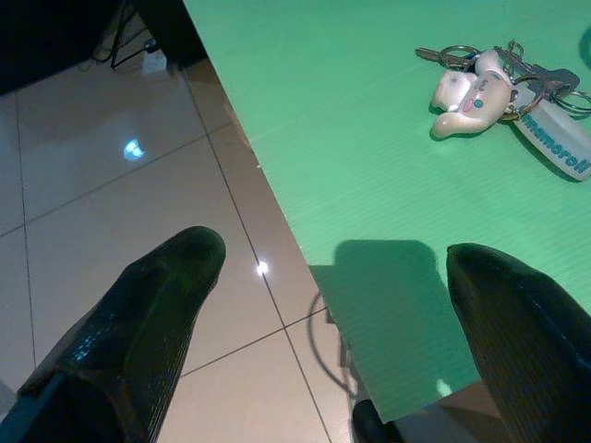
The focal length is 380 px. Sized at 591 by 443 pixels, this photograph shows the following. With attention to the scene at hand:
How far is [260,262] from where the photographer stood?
2.544 feet

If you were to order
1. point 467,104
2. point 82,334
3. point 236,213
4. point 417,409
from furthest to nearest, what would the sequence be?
point 236,213 > point 467,104 > point 417,409 > point 82,334

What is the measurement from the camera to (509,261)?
0.081 meters

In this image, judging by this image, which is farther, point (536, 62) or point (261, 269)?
point (261, 269)

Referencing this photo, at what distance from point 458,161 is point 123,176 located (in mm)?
886

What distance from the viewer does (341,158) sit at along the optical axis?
196 mm

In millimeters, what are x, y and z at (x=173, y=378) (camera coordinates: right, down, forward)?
(-26, 32, 77)

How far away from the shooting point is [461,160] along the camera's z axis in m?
0.184

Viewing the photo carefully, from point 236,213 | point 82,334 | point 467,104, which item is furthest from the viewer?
point 236,213

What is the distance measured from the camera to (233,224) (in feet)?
2.675

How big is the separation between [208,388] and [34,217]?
622 millimetres

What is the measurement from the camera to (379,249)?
0.566 ft

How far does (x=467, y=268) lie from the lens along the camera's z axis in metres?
0.091

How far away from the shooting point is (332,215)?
184mm

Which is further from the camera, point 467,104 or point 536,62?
point 536,62

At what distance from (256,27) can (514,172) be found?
18.3 cm

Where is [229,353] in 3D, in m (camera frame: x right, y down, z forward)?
(-0.135, 0.252, 0.724)

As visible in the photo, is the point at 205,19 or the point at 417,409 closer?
the point at 417,409

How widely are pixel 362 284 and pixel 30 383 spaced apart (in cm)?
13.1

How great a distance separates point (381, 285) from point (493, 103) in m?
0.101

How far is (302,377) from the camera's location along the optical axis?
26.97 inches

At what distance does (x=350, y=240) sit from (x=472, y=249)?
0.280ft

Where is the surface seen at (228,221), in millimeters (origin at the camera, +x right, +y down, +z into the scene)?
(-155, -5, 819)
